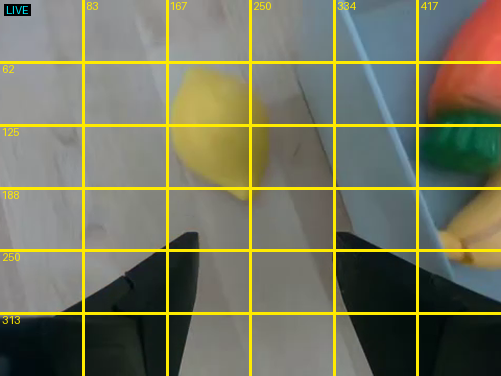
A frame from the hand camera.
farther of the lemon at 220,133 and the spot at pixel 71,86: spot at pixel 71,86
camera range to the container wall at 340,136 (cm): 13.8
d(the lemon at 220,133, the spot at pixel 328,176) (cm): 6.5
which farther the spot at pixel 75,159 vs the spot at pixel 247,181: spot at pixel 75,159
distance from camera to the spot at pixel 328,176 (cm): 17.3
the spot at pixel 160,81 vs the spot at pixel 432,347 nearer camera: spot at pixel 432,347
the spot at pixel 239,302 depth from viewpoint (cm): 16.4
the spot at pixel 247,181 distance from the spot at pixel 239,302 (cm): 6.1
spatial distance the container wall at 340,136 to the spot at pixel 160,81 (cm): 9.9
